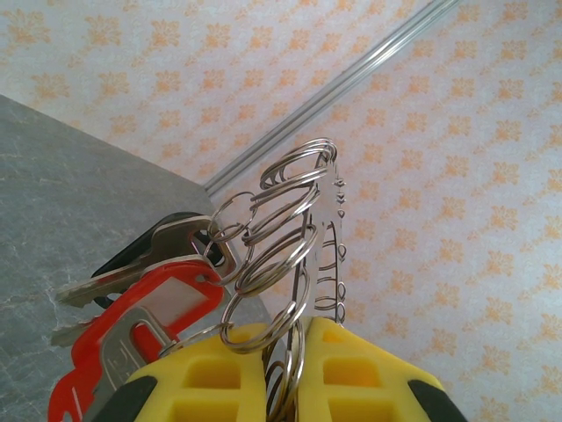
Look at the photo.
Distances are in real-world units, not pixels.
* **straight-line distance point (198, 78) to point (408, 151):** 0.495 metres.
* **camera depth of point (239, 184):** 0.965 metres.
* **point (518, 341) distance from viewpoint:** 0.655 metres.
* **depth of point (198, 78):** 0.674 metres.
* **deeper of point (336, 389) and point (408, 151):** Point (408, 151).
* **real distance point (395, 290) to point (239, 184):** 0.489 metres.
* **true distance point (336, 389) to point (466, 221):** 0.773 metres.
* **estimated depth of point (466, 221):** 0.727 metres.
